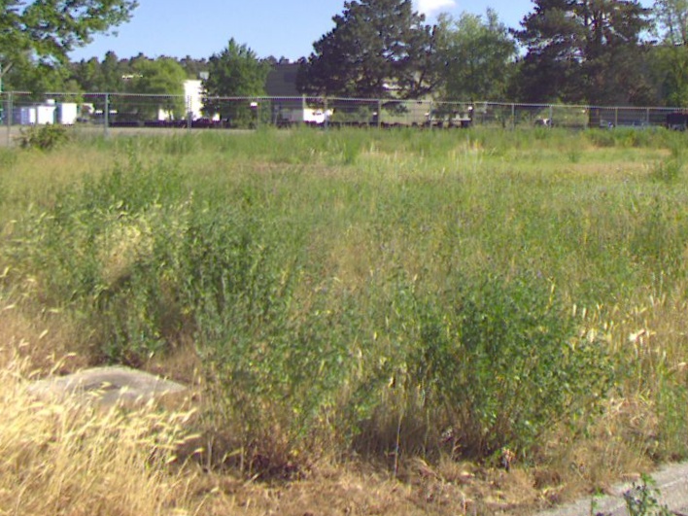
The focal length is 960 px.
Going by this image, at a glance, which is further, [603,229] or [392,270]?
[603,229]

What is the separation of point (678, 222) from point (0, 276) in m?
6.27

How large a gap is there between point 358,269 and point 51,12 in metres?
17.8

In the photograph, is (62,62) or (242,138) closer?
(62,62)

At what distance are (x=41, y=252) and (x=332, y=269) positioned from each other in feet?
7.08

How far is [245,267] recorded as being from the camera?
6833 mm

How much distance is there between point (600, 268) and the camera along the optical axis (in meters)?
7.04

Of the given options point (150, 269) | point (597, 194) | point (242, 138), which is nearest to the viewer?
point (150, 269)

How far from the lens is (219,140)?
98.7ft

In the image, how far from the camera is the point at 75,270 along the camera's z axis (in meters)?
6.66

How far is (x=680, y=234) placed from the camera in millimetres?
8383

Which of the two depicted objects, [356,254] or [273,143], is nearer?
[356,254]

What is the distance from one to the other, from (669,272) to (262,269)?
321 centimetres

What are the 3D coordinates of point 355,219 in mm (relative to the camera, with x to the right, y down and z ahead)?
(100, -394, 9808)

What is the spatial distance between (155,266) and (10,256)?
1196 mm

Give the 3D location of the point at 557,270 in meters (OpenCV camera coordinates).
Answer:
(1.48, 0.07, 6.88)

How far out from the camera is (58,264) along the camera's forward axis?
6.86 meters

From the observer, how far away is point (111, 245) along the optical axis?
7.70m

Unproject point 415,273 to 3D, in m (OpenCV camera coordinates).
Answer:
(0.56, 0.11, 7.86)

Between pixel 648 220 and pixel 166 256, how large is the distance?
5020mm

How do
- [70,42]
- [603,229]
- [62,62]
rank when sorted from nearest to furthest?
[603,229] < [62,62] < [70,42]

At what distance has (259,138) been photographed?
1220 inches

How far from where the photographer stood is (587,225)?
9425 mm
